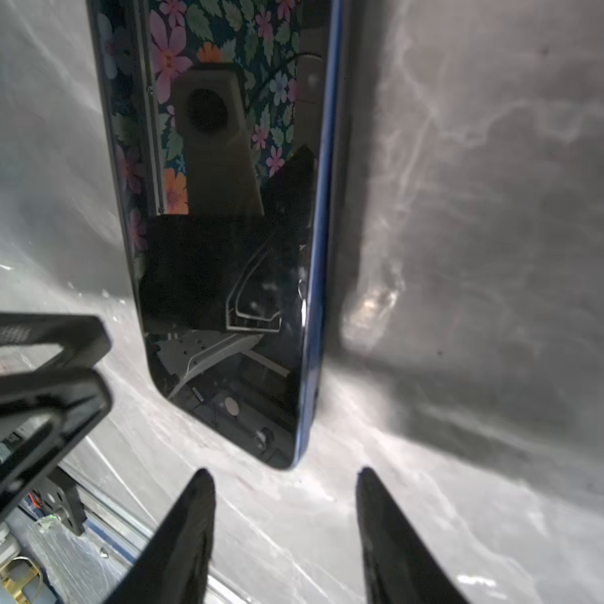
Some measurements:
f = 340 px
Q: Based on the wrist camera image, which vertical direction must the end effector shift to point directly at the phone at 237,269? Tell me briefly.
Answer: Looks like up.
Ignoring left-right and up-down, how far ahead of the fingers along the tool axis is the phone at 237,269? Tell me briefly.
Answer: 0.8 inches ahead.
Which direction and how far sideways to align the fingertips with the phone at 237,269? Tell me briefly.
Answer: 0.4 inches left or so.
